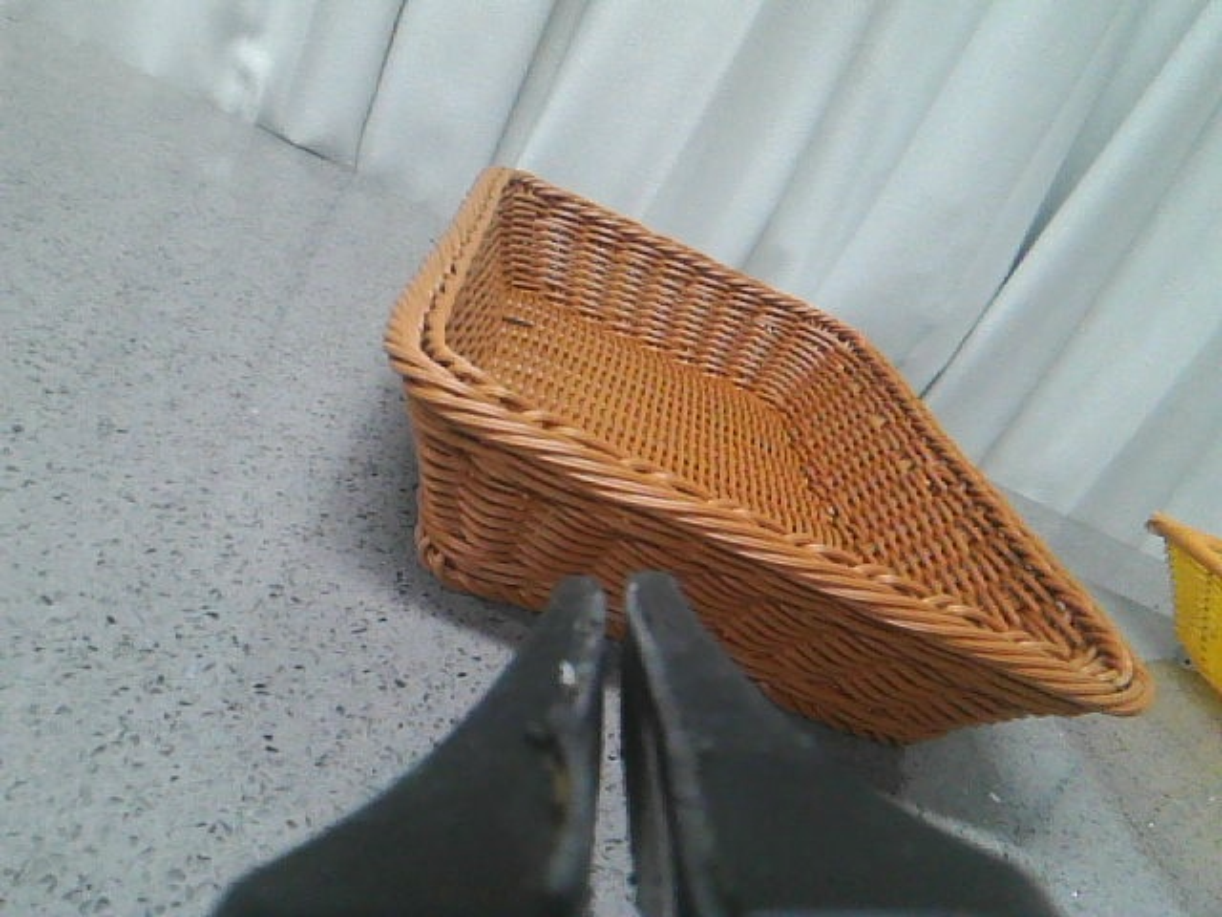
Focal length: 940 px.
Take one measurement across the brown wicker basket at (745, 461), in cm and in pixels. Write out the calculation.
Real span ≈ 23.5 cm
Edge pixels: (389, 333), (1150, 684)
Apparent span = sqrt((1150 - 389)^2 + (684 - 333)^2) = 838 px
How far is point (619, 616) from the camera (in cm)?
10.3
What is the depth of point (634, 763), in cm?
9.8
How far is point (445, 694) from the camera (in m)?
0.232
